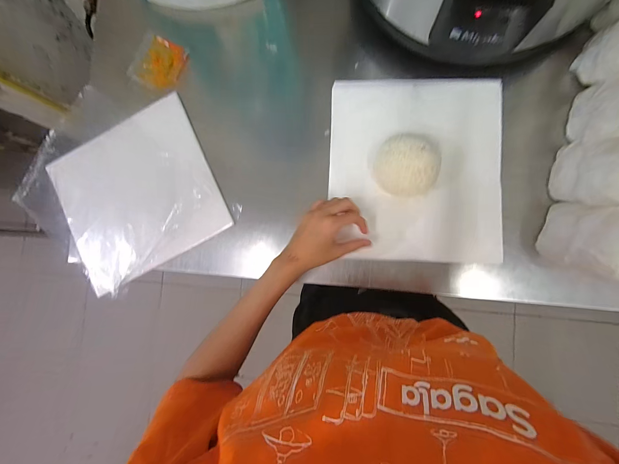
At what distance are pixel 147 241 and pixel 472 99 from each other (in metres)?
0.559

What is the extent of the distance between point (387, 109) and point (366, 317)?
318 millimetres

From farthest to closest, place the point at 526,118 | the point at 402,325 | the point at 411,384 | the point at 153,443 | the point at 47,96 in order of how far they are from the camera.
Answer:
the point at 47,96 → the point at 526,118 → the point at 402,325 → the point at 153,443 → the point at 411,384

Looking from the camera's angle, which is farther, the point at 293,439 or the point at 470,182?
the point at 470,182

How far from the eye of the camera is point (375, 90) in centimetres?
44.7

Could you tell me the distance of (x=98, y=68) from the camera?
1.651 feet

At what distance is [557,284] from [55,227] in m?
0.810

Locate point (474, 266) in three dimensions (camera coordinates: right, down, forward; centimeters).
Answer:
(24.6, 5.1, 41.9)

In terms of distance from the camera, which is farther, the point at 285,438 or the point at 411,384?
the point at 411,384

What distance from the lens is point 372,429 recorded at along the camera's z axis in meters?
0.183

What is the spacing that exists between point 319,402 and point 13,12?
1.278 meters

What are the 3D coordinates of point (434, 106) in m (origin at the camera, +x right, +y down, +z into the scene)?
(0.190, -0.190, 0.428)

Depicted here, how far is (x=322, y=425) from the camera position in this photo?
18.4cm

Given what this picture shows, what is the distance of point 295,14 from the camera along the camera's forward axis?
657mm

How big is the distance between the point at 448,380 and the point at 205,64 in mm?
694

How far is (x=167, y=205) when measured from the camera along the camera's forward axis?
1.541 ft

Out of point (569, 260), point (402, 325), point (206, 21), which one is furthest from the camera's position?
point (206, 21)

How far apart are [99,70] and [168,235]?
12.88 inches

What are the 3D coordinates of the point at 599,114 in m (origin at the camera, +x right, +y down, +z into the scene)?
(0.358, -0.145, 0.347)

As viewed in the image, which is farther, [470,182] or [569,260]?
[470,182]

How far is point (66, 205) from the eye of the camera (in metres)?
0.501

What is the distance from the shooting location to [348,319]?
0.317m

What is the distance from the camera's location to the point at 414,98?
434 mm
